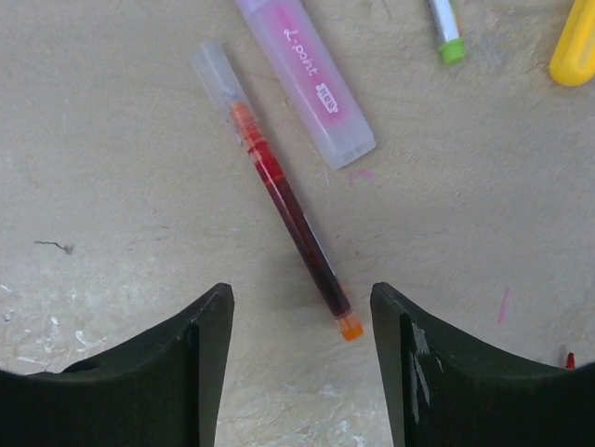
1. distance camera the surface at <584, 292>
7.2 inches.
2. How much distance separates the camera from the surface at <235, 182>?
7.0 inches.
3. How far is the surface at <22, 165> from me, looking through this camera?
7.0 inches.
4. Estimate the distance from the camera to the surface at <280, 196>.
6.9 inches.
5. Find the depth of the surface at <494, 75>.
7.1 inches.
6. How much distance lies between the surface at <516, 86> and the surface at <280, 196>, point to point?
4.7 inches.
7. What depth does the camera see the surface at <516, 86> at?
7.1 inches.
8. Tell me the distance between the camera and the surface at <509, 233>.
7.2 inches.
